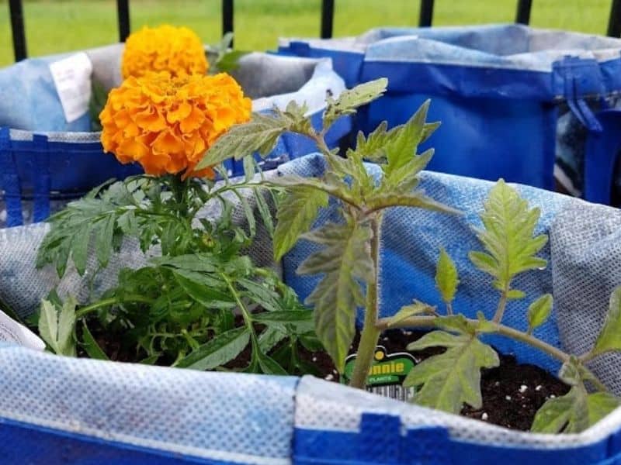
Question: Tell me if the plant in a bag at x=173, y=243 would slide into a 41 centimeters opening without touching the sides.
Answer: yes

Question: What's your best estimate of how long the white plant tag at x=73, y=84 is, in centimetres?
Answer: 6.9 centimeters

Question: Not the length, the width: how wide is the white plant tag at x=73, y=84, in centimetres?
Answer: 3.7 centimeters

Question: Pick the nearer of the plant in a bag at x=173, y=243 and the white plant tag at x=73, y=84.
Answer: the plant in a bag

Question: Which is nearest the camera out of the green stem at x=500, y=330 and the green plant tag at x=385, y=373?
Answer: the green stem

